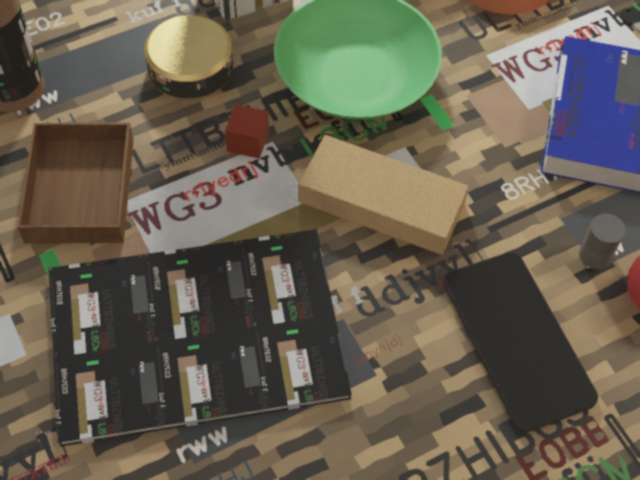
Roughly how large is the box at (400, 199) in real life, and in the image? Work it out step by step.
True size ≈ 14.3 cm
Edges: (308, 166), (456, 220)
Size in the image = √((456 − 308)² + (220 − 166)²) = 158 px
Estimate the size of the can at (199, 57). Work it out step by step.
True size ≈ 8.4 cm
Edges: (145, 57), (232, 57)
Size in the image = 232 − 145 = 87 px
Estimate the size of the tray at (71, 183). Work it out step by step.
True size ≈ 9.4 cm
Edges: (24, 183), (129, 183)
Size in the image = 129 − 24 = 105 px
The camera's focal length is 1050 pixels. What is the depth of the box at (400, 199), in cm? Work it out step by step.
Depth = focal length × true size ÷ size in the image = 1050 × 14.3 ÷ 158 = 95.0 cm
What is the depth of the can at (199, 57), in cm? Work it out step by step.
Depth = focal length × true size ÷ size in the image = 1050 × 8.4 ÷ 87 = 101.4 cm
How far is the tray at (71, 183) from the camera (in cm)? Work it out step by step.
Depth = focal length × true size ÷ size in the image = 1050 × 9.4 ÷ 105 = 94.0 cm
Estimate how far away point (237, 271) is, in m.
0.918
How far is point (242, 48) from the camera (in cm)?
106.6
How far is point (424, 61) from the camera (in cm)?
103.3
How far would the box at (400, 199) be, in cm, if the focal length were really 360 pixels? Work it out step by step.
Depth = focal length × true size ÷ size in the image = 360 × 14.3 ÷ 158 = 32.6 cm
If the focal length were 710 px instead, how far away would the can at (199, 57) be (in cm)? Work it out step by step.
Depth = focal length × true size ÷ size in the image = 710 × 8.4 ÷ 87 = 68.6 cm
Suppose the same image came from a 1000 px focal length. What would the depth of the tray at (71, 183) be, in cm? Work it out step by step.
Depth = focal length × true size ÷ size in the image = 1000 × 9.4 ÷ 105 = 89.5 cm
